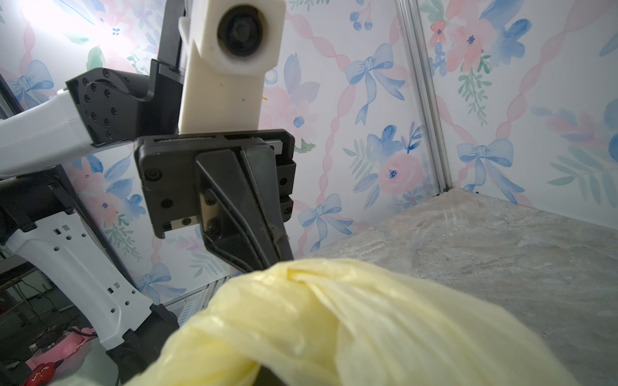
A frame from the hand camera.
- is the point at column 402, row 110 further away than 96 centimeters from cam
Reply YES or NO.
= NO
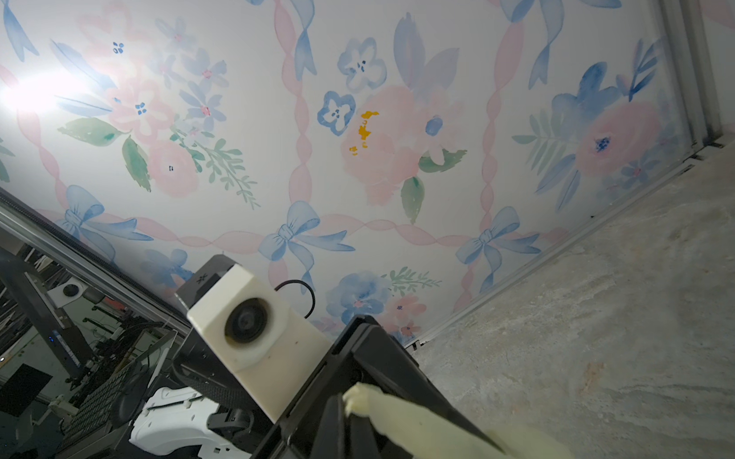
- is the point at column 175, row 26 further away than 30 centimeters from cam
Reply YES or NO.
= YES
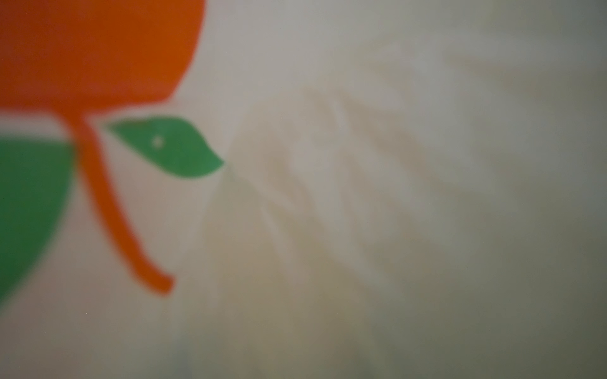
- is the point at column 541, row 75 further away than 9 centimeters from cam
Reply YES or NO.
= YES
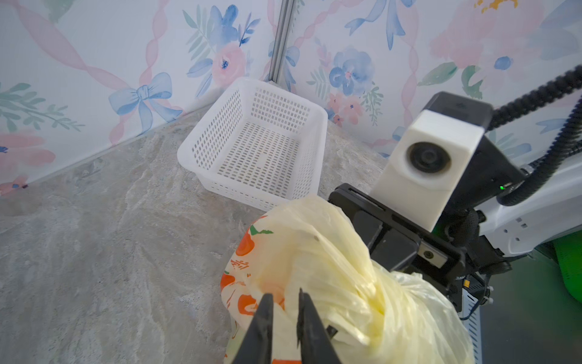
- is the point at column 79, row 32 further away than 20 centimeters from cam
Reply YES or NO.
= YES
